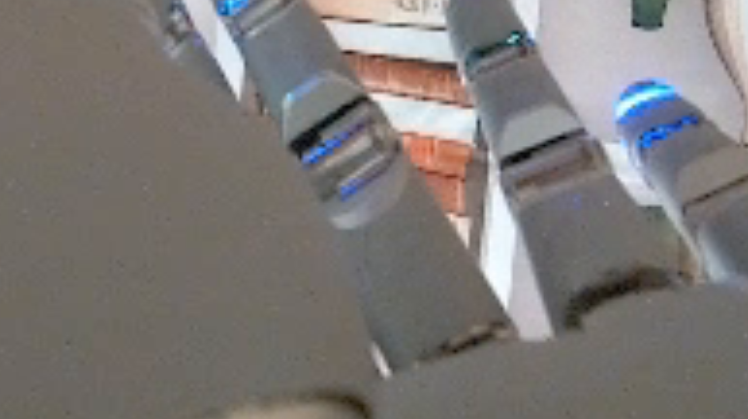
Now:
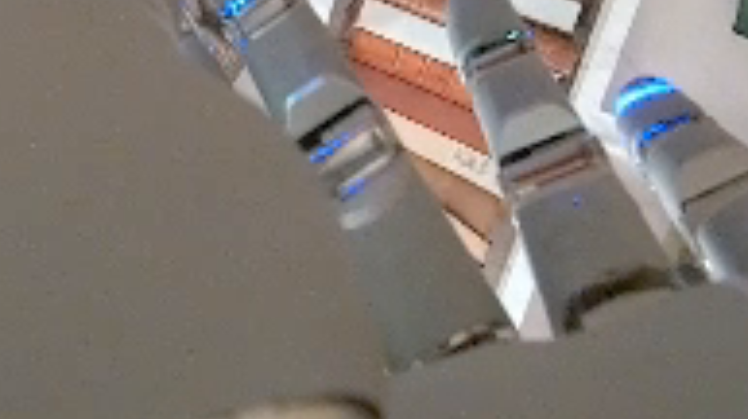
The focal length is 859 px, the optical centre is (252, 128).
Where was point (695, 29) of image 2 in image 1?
[597, 32]
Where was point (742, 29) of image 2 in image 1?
[641, 21]
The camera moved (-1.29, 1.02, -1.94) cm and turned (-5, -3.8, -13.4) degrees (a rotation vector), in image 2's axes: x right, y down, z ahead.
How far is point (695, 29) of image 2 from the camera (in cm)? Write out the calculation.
Match in image 1: (597, 32)
Lens distortion: small, but non-square pixels can throw off triangulation
Depth ≈ 41.9 cm
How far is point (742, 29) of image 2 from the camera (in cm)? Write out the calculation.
Match in image 1: (641, 21)
Lens distortion: small, but non-square pixels can throw off triangulation
Depth ≈ 41.3 cm
